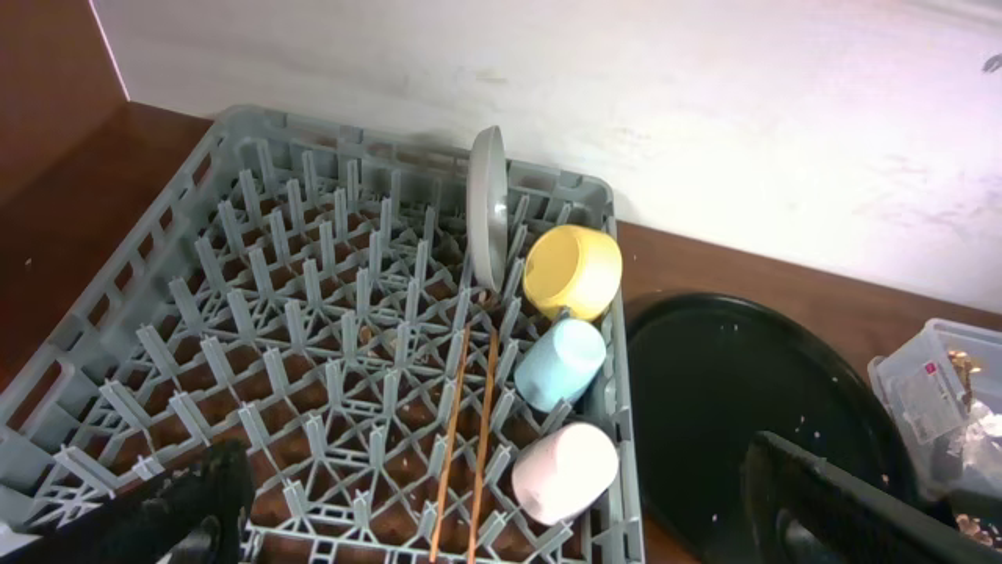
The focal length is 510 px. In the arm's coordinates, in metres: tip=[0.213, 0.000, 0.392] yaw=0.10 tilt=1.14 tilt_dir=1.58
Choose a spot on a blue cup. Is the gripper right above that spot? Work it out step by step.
Blue cup: pixel (565, 357)
Where the gripper would land: below the picture
Error right in the picture ~ 0.118 m
Error up in the picture ~ 0.209 m
Picture right, in the arm's axes = (cos(yaw), sin(yaw)) = (cos(0.10), sin(0.10)) = (0.995, 0.100)
Picture up, in the arm's axes = (-sin(yaw), cos(yaw)) = (-0.100, 0.995)
Move = error right * picture right + error up * picture up = 0.118 * (0.995, 0.100) + 0.209 * (-0.100, 0.995) = (0.097, 0.220) m
New position = tip + move = (0.213, 0.000) + (0.097, 0.220) = (0.310, 0.220) m
Length of the move = sqrt(0.097**2 + 0.220**2) = 0.240 m
Lined up (within 0.02 m)? 0.240 >= 0.02, so no
